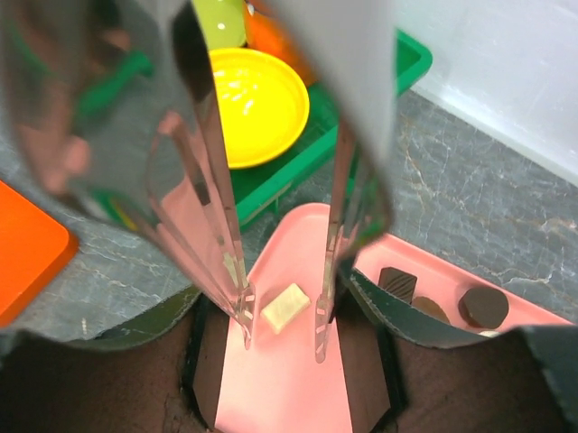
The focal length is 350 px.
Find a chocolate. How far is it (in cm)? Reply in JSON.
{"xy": [484, 306], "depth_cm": 26.3}
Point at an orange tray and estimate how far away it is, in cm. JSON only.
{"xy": [37, 245], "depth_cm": 29.0}
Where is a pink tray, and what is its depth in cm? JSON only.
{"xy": [265, 399], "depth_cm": 24.8}
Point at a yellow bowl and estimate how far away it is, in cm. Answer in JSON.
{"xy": [264, 98], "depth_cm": 30.1}
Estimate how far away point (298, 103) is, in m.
0.297
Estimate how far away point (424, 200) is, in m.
0.321
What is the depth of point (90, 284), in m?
0.279
